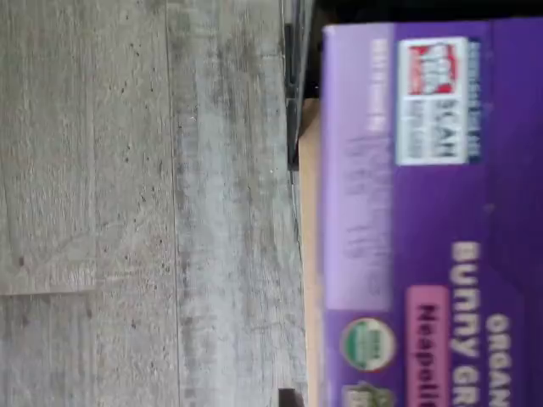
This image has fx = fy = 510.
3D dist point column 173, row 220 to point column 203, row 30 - 5.7 in.
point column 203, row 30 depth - 15.2 in.
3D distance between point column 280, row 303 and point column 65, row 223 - 6.5 in.
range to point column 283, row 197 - 14.8 in.
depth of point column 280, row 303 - 14.5 in.
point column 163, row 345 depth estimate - 14.4 in.
